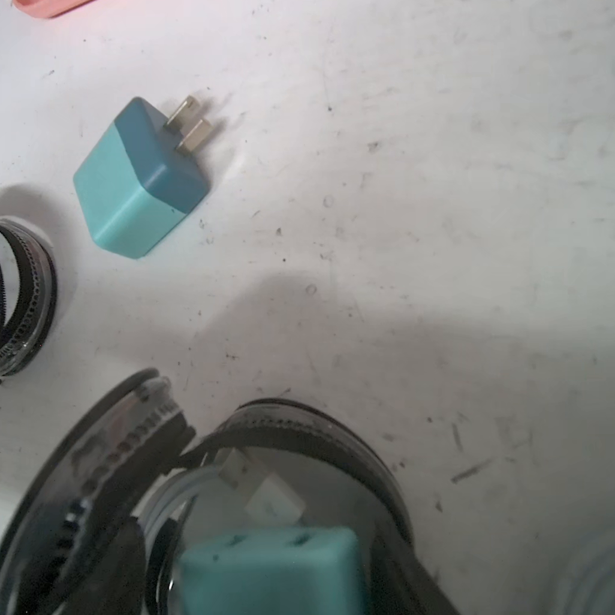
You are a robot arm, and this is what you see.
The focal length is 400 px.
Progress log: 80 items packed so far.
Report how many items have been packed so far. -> 80 items
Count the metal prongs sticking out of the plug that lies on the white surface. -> Two prongs
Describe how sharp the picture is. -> Slightly soft, with blur near the bottom
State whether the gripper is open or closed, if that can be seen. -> It isn't clear from this view whether the gripper is open or closed.
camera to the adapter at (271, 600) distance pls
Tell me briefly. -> About 8.2 centimeters.
